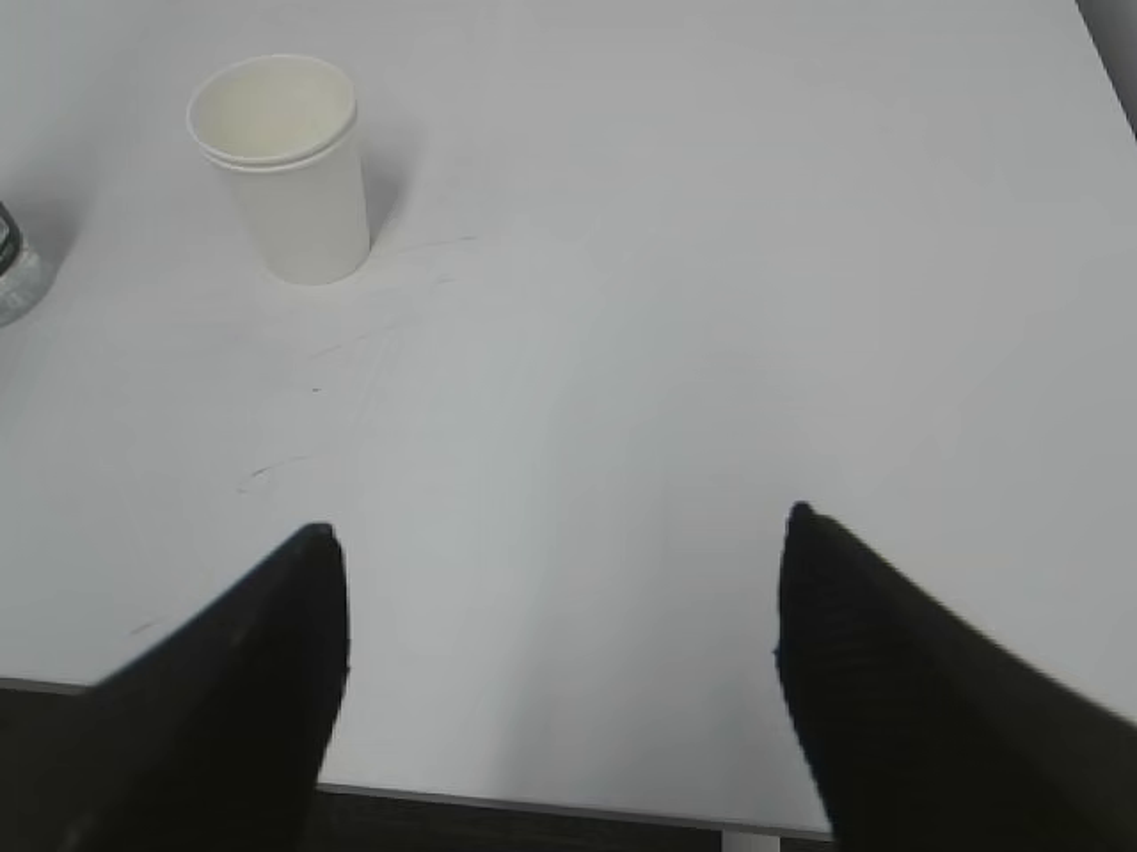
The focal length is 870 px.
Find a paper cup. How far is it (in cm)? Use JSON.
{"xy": [270, 119], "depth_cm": 41.6}
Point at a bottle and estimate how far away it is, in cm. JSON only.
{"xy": [25, 274], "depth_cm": 41.8}
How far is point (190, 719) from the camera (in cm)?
7.3
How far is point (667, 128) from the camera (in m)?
0.510
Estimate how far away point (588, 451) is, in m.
0.388
